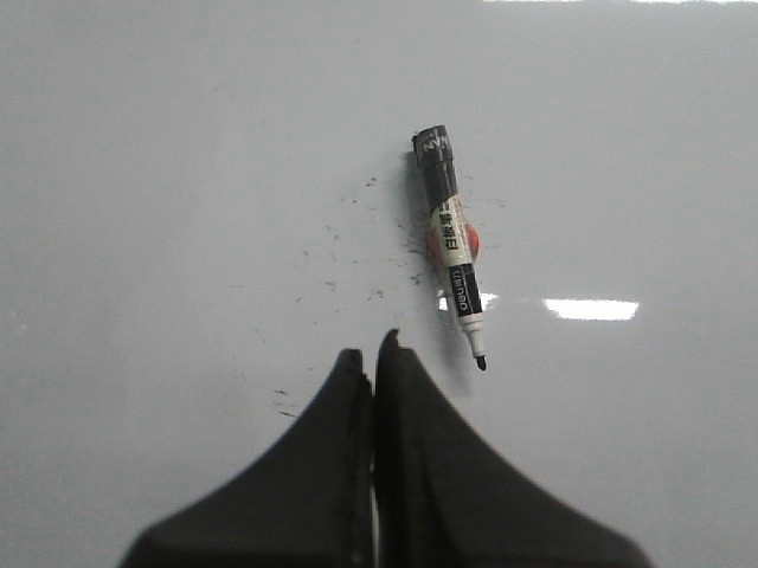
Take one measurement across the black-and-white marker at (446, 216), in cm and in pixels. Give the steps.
Actual size ≈ 12.0 cm
Endpoints: (432, 127), (466, 336)
Apparent size = √((466 − 432)² + (336 − 127)²) = 212 px
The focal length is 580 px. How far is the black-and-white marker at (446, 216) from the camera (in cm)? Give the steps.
Distance = focal length × actual size ÷ apparent size = 580 × 12.0 ÷ 212 = 32.8 cm
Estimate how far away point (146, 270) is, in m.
0.356
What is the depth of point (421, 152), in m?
0.334
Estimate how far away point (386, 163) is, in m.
0.359
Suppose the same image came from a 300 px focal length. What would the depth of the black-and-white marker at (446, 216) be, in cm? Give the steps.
Distance = focal length × actual size ÷ apparent size = 300 × 12.0 ÷ 212 = 17.0 cm
